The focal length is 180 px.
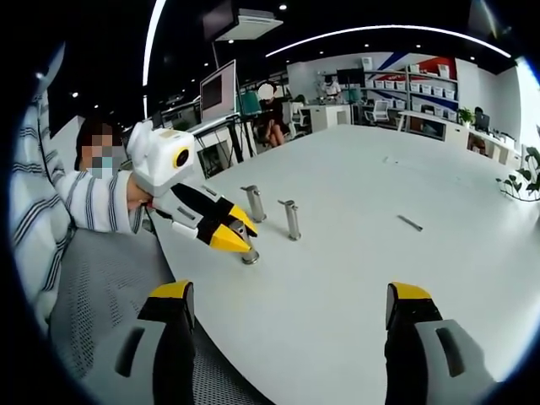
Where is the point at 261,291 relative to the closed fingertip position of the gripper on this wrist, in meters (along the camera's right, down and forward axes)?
(-0.028, 0.041, 0.074)

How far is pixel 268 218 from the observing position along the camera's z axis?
32.1cm

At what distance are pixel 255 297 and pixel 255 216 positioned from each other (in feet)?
0.492

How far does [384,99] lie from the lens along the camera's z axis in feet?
11.958

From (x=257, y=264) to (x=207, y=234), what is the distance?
8.5 centimetres

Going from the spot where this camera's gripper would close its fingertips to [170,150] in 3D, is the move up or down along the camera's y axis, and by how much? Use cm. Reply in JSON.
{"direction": "up", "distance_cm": 12.0}

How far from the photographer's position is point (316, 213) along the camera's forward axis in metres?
0.311

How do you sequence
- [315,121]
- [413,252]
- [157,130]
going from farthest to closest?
[315,121]
[413,252]
[157,130]

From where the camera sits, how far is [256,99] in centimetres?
164.9

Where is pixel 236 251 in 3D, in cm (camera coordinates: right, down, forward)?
(-5.3, 5.3, 20.3)

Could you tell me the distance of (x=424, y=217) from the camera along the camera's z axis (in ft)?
0.800

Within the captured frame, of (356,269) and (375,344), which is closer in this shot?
(375,344)

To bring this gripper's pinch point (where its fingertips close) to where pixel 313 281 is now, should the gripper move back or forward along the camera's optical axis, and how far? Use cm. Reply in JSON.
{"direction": "forward", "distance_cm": 7.5}

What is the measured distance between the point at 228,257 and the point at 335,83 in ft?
15.359

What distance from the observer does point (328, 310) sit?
6.44 inches

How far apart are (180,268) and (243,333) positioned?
0.513ft

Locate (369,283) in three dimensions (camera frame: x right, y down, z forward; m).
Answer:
(0.105, 0.091, 0.179)

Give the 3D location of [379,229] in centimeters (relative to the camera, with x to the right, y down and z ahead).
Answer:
(15.3, 3.6, 24.8)

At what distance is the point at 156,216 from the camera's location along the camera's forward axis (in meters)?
0.410

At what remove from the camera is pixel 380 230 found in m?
0.246

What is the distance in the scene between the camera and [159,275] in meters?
0.237

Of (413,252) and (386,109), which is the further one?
(386,109)

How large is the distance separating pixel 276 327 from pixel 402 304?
13.6 centimetres

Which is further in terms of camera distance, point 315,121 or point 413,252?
point 315,121

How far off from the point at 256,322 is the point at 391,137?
2.924 ft

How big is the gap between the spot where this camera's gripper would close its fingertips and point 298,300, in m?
0.073

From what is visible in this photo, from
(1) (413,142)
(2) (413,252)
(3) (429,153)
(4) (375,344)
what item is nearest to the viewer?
(4) (375,344)
